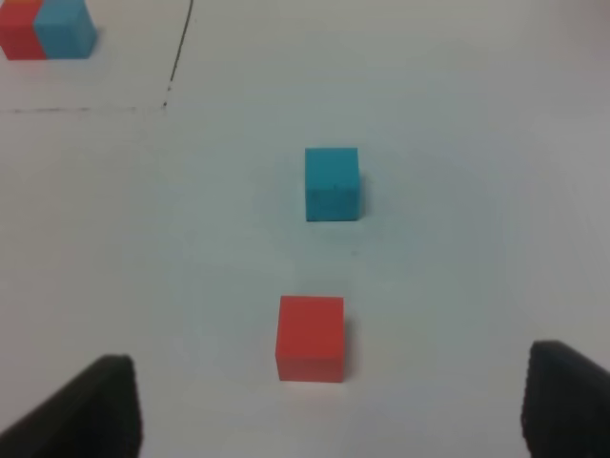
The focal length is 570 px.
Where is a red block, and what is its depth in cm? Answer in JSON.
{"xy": [310, 345], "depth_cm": 32.2}
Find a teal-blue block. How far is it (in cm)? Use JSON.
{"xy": [64, 28], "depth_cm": 51.6}
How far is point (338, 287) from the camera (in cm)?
38.3
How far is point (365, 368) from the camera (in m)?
0.347
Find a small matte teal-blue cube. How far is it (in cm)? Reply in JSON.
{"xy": [331, 167], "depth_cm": 40.3}
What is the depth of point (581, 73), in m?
0.514
